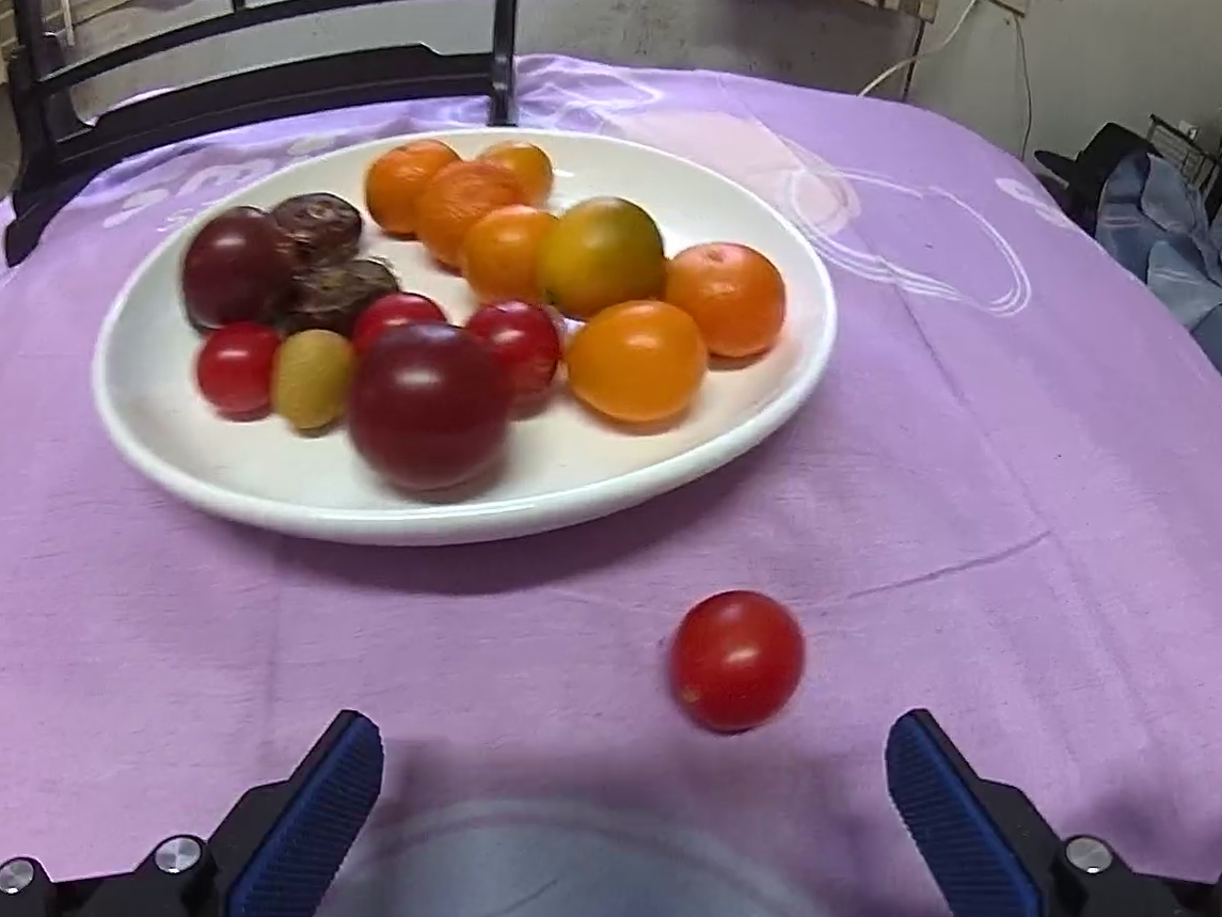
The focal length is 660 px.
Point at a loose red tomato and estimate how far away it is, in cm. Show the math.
Location: (738, 660)
Edges: (702, 728), (768, 596)
Apparent size = sqrt((768 - 702)^2 + (728 - 596)^2) = 148 px
Actual size ≈ 3.2 cm
Depth = focal length * actual size / apparent size = 660 * 3.2 / 148 = 14.3 cm
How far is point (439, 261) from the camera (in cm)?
24.1
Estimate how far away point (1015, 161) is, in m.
0.452
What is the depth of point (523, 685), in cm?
14.6
